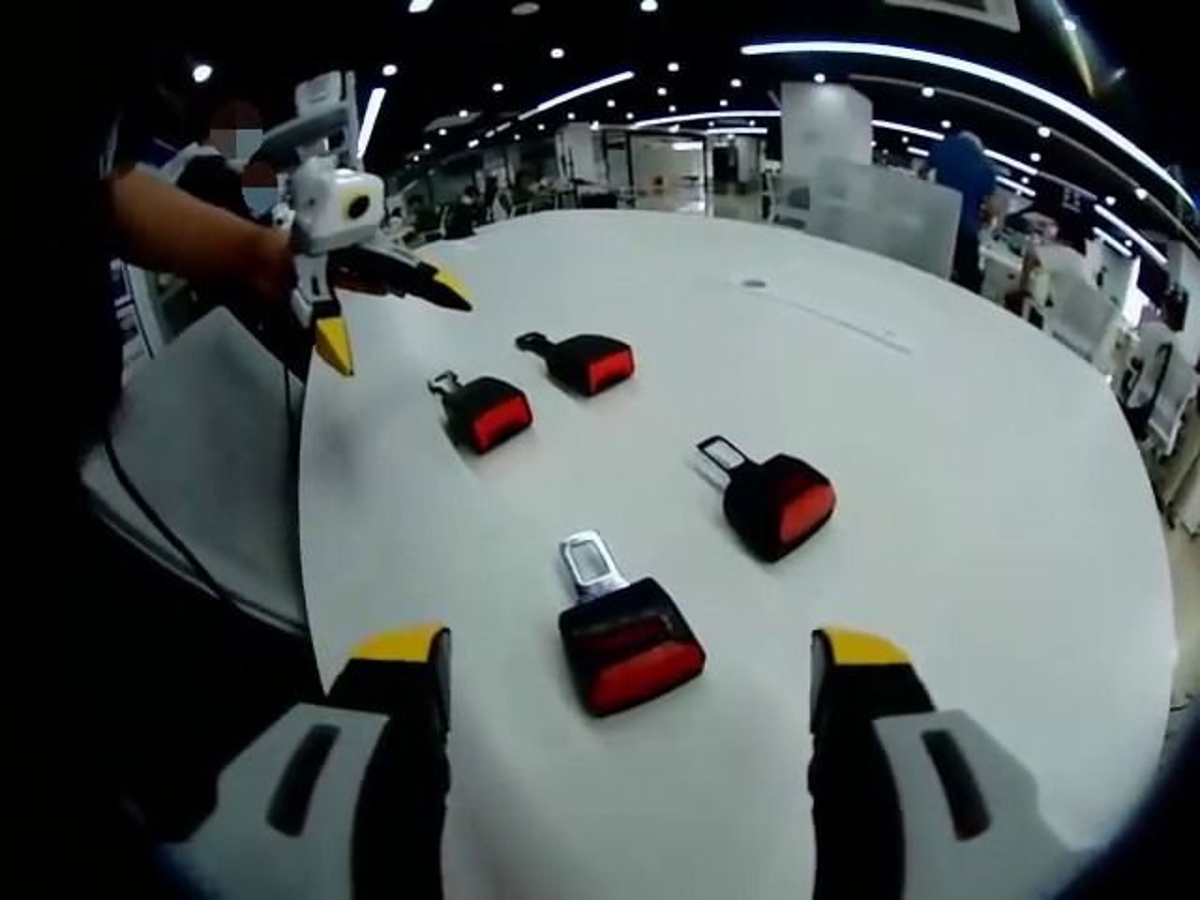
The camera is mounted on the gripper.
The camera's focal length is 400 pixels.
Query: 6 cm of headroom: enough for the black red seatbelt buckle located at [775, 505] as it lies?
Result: yes
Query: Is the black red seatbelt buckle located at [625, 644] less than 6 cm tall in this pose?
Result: yes
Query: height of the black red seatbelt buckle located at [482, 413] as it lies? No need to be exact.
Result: Its top is 3 cm up.
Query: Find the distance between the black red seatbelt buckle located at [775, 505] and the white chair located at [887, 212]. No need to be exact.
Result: Roughly 109 cm in a straight line.
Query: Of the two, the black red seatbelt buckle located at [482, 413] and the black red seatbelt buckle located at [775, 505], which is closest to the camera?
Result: I'd say the black red seatbelt buckle located at [775, 505].
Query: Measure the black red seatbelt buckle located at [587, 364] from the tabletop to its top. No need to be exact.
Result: It stands 3 cm high.
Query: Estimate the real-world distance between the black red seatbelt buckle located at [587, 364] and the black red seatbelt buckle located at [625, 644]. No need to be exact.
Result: 21 cm or so.
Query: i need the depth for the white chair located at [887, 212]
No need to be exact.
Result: Depth: 71 cm.
